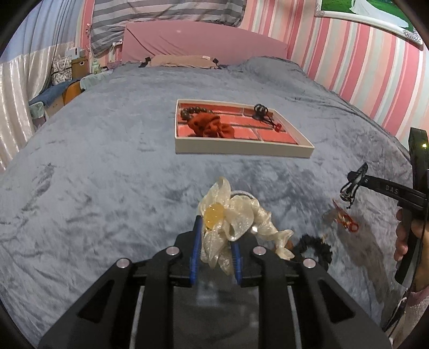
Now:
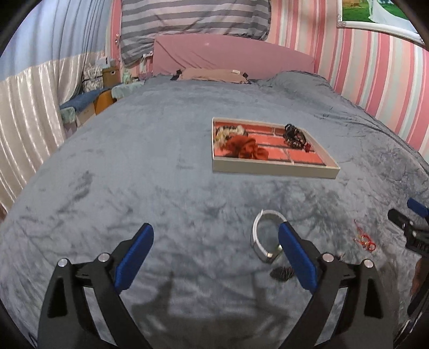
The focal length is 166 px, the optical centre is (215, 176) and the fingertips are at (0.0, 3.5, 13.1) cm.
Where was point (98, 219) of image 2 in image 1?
[58, 212]
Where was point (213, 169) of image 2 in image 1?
[176, 150]
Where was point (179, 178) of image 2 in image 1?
[140, 162]
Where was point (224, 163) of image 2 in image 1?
[187, 142]
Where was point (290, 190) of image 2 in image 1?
[261, 169]
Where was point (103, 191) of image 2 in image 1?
[63, 182]
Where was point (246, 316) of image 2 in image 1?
[221, 311]
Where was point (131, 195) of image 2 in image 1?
[90, 183]
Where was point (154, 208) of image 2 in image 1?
[113, 195]
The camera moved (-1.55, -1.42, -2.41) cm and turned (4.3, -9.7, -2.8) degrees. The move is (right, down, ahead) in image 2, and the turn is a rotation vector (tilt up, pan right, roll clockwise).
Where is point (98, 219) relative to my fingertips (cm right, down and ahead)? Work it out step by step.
Match in image 1: (58, 212)
Lens distortion: too large to triangulate
Depth by eye ≈ 21.9 cm
Right of the camera ≈ -19.6 cm
Down from the camera ≈ 7.2 cm
Offset = (right, down, depth) - fingertips = (-19.6, 7.2, 21.9) - (0.0, 3.5, 13.1) = (-19.6, 3.7, 8.8) cm
Would closing now pinch that exact spot? no
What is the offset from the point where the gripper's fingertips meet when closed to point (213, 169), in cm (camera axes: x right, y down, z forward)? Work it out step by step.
Match in image 1: (176, 150)
Lens distortion: small
Without the rotation = (176, 150) rotated by (-4.3, 9.7, 2.8) degrees = (206, 162)
Parallax in x = 206 - 213 = -7 px, too small to triangulate
Depth by eye ≈ 33.3 cm
Right of the camera = (x - centre x) * depth / focal length = (213 - 215) * 33.3 / 166 = -0.4 cm
Down from the camera = (y - centre y) * depth / focal length = (169 - 176) * 33.3 / 166 = -1.4 cm
Offset = (right, down, depth) - fingertips = (-0.4, -1.4, 33.3) - (0.0, 3.5, 13.1) = (-0.4, -4.9, 20.2) cm
Would closing now pinch that exact spot? no
